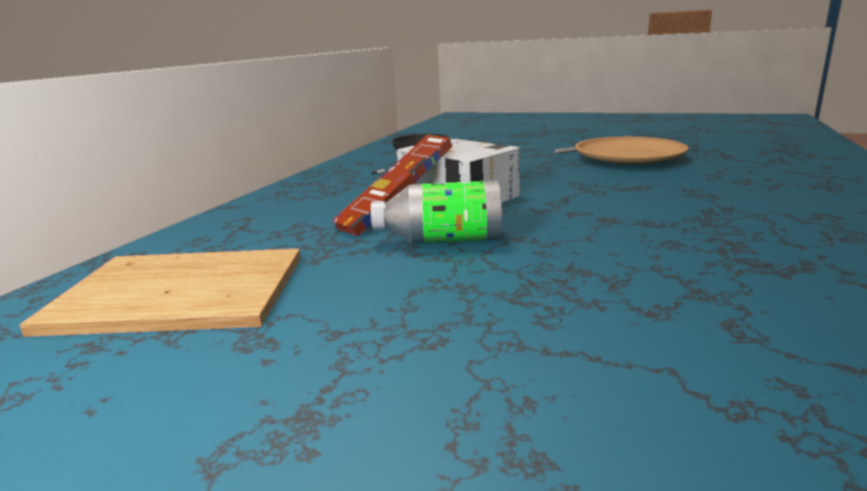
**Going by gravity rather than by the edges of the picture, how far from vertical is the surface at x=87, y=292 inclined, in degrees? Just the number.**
90

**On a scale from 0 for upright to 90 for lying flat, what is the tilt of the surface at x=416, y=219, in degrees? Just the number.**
7

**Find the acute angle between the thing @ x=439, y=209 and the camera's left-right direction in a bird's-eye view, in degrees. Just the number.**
0

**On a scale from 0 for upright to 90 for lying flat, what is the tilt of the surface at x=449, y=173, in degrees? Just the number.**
0

